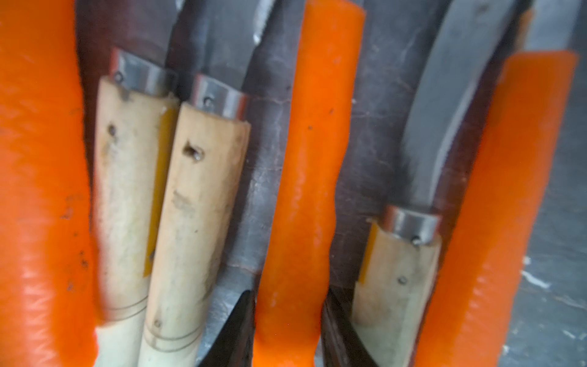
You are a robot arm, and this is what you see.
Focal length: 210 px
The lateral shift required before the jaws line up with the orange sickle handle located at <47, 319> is 7.2 centimeters to the left.
